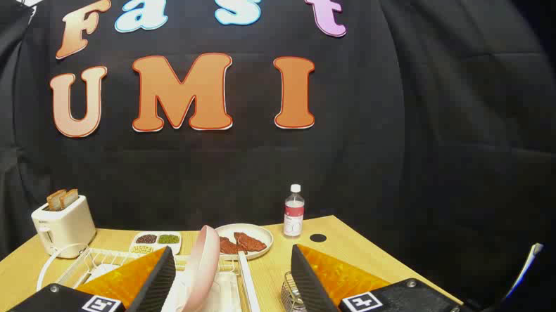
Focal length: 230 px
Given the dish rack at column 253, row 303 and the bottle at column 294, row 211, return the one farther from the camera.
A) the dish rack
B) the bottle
B)
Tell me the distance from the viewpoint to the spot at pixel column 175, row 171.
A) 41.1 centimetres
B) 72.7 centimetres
B)
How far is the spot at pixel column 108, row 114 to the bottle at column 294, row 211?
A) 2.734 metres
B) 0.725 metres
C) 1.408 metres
B)
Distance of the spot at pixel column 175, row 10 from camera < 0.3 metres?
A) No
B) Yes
A)
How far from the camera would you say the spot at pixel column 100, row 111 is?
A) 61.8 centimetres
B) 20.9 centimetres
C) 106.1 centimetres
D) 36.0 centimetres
A)
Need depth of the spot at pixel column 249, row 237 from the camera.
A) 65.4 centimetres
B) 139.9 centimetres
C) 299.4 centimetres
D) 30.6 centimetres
A)
